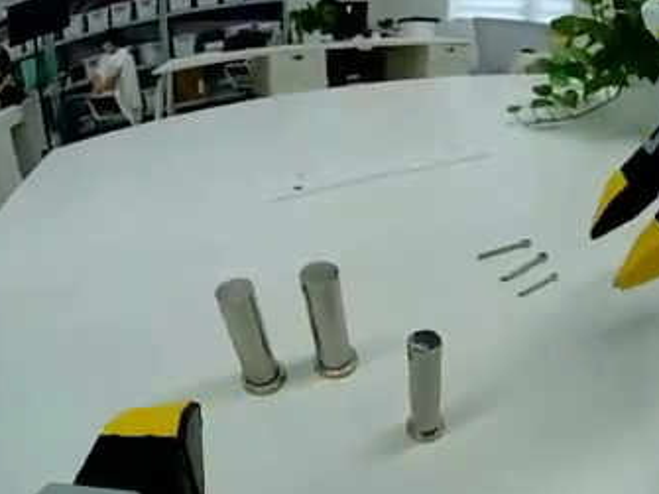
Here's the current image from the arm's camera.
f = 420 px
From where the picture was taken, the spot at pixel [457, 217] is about 0.37 meters away.
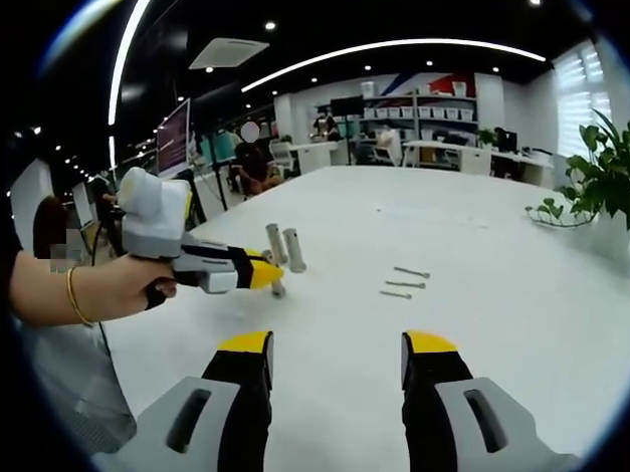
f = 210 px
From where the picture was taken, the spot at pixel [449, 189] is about 0.59 meters away.
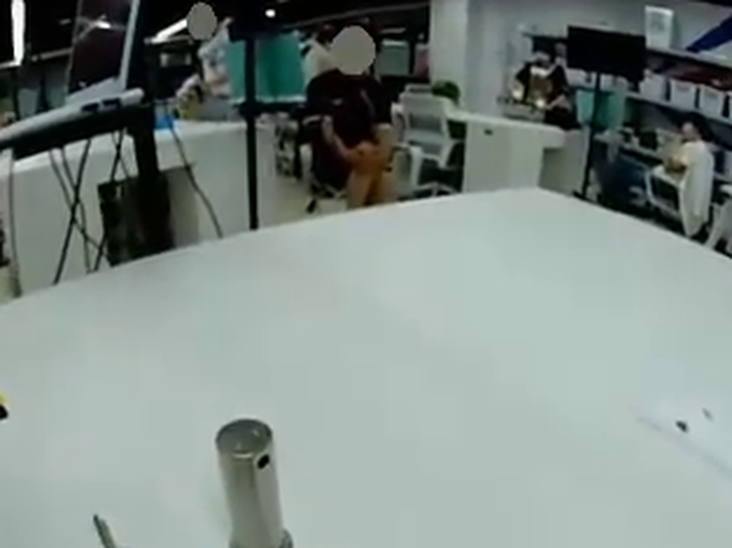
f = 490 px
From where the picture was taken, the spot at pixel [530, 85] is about 4.30 meters away.
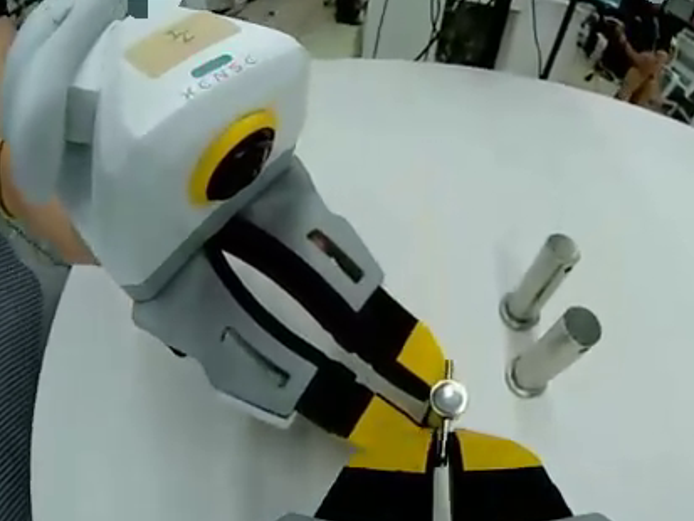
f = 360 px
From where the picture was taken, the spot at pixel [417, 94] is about 0.36 meters away.
